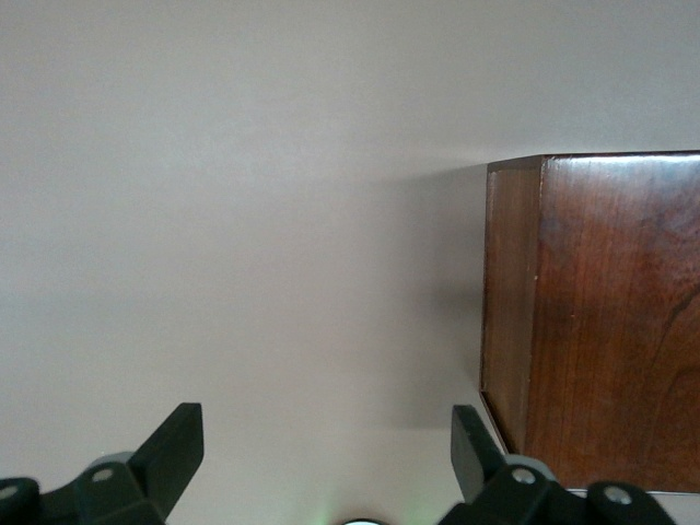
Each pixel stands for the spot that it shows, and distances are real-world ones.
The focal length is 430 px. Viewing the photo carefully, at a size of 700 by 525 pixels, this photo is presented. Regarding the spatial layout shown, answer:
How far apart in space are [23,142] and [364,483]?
2.470ft

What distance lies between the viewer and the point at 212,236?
0.636 m

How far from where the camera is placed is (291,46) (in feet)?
1.889

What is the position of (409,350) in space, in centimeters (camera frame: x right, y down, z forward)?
(8.6, 12.7, 64.9)

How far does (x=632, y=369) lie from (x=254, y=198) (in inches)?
20.02

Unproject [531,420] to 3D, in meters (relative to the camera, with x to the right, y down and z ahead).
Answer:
(0.180, 0.156, 0.428)

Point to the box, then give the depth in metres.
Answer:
(596, 317), 0.402 metres

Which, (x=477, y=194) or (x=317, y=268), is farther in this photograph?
(x=317, y=268)

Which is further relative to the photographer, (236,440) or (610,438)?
(236,440)

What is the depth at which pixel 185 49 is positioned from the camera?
0.587m

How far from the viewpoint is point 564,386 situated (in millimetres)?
418

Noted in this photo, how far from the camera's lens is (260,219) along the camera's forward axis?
0.626 meters

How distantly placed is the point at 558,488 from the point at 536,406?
0.347m

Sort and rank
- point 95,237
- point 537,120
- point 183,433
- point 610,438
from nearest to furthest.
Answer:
point 183,433, point 610,438, point 537,120, point 95,237

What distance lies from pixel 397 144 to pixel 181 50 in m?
0.330

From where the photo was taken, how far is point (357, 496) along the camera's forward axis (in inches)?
27.81

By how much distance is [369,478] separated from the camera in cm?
69.8

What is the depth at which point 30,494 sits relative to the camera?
0.319 ft
